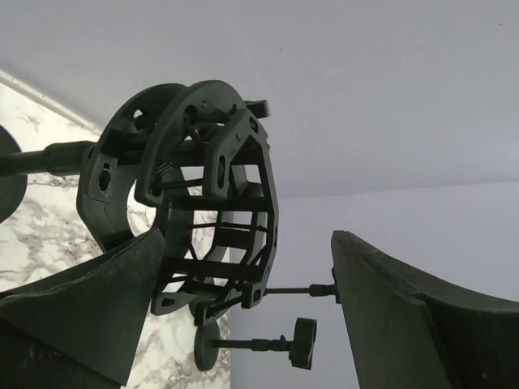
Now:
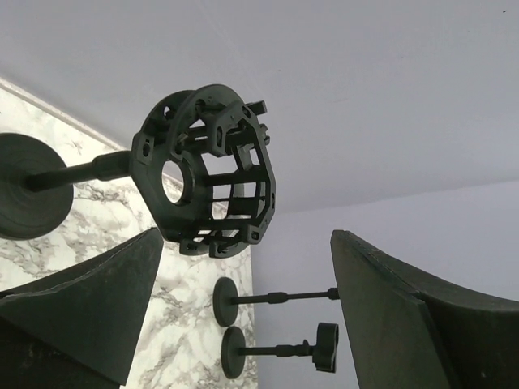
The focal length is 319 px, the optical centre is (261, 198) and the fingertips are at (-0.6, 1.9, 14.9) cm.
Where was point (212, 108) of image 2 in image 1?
[206, 117]
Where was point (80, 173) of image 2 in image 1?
[29, 163]
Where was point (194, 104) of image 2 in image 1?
[182, 112]
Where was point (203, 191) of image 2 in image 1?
[180, 216]
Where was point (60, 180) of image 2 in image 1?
[5, 169]
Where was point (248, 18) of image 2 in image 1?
out of view
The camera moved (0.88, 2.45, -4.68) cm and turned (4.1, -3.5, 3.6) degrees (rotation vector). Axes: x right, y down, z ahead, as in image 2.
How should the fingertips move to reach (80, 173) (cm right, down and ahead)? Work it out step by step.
Same point in image 1: (29, 163)
Lens distortion: small
Without the rotation = (29, 163) rotated by (-4.1, 3.5, -3.6) degrees = (57, 200)
Shift in y = 200 - 173 = 27 px
Pixels from centre = 200 - 198 = 2 px
Depth = (focal length * move down - pixels from centre * move ahead) / shift = (319 * 2.45 - 2 * (-4.68)) / 27 = (781.55 - (-9.36)) / 27 = 790.91 / 27 = 29.3 cm
Right of the camera ~ -16.8 cm
Down from the camera ~ -2.3 cm
From the fingertips = (right, down, depth) - fingertips = (-16.8, -2.3, 29.3) - (-0.6, 1.9, 14.9) = (-16.2, -4.2, 14.4) cm
Would the fingertips close on that exact spot? no
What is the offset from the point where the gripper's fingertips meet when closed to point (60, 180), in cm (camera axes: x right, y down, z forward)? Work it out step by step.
Same point in image 1: (5, 169)
Lens distortion: small
Without the rotation = (5, 169) rotated by (-4.1, 3.5, -3.6) degrees = (36, 207)
Shift in y = 207 - 180 = 27 px
Pixels from centre = 207 - 198 = 9 px
Depth = (focal length * move down - pixels from centre * move ahead) / shift = (319 * 2.45 - 9 * (-4.68)) / 27 = (781.55 - (-42.12)) / 27 = 823.67 / 27 = 30.5 cm
Right of the camera ~ -19.5 cm
Down from the camera ~ -1.8 cm
From the fingertips = (right, down, depth) - fingertips = (-19.5, -1.8, 30.5) - (-0.6, 1.9, 14.9) = (-18.9, -3.7, 15.6) cm
Would the fingertips close on that exact spot? no
